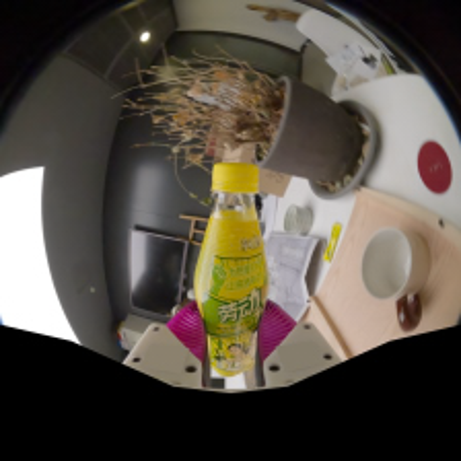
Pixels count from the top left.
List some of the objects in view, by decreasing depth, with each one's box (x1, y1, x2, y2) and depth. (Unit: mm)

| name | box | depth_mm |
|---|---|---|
| clear glass cup | [284, 206, 313, 235] | 470 |
| yellow marker | [323, 222, 342, 261] | 357 |
| gray plant pot | [259, 76, 362, 181] | 255 |

